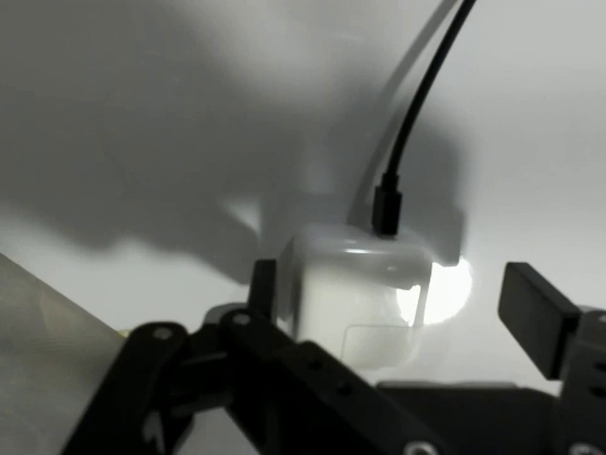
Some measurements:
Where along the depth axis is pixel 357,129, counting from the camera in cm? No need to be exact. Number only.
16
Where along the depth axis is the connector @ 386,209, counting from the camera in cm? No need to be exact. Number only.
16
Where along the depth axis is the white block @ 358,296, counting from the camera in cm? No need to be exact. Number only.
15
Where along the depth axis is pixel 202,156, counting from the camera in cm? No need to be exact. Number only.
16
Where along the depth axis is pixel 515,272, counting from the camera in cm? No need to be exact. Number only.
15
